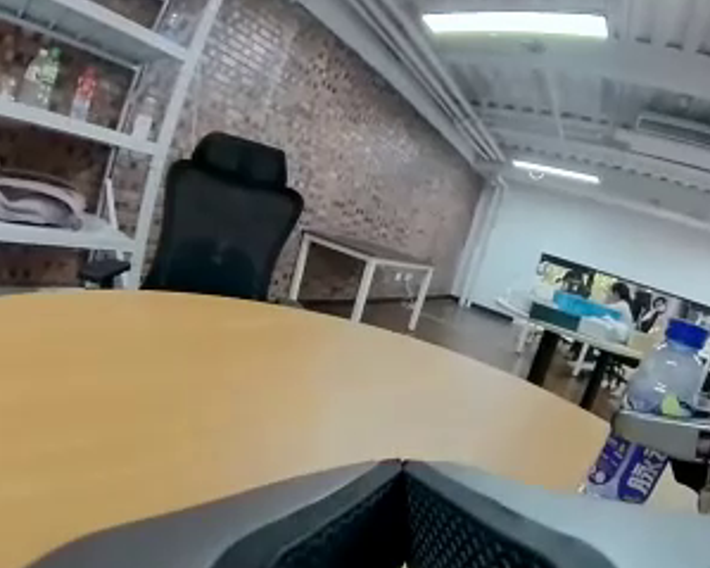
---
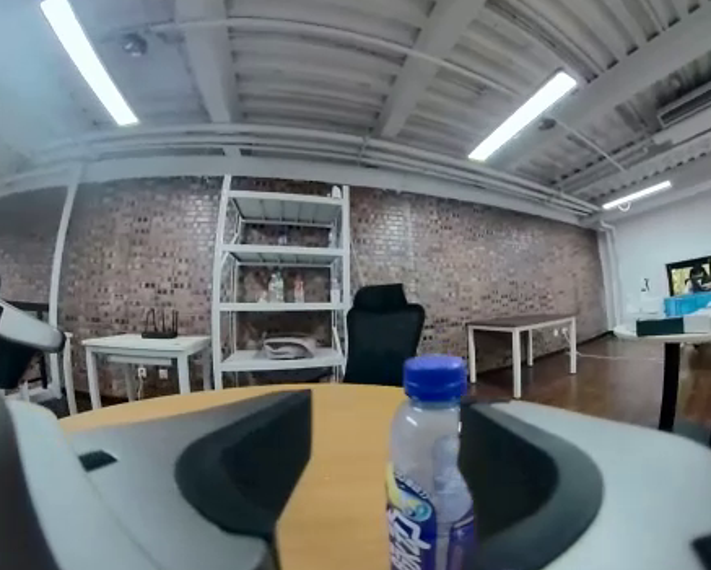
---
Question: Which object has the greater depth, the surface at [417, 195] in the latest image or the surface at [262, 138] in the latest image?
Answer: the surface at [417, 195] in the latest image

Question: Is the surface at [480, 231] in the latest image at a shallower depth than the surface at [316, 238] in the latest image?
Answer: no

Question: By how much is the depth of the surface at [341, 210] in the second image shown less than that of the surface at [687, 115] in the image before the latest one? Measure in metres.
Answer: 0.32 m

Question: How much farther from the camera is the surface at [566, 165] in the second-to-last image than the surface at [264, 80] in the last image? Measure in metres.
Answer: 2.63 m

